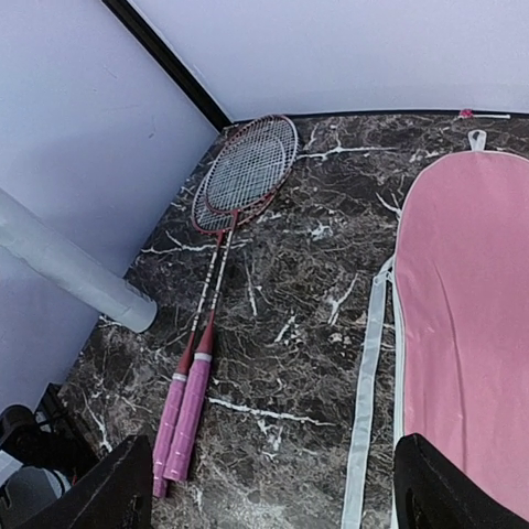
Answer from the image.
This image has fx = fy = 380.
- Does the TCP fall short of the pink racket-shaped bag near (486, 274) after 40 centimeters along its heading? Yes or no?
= no
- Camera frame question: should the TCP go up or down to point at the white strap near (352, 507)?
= down
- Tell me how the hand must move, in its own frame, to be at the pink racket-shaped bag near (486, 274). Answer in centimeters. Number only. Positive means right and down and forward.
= (21.9, 7.1, 24.7)
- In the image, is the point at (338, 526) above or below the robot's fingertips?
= below
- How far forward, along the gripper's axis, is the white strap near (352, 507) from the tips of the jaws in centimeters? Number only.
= 11.2
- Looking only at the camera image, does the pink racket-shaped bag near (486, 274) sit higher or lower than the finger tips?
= higher
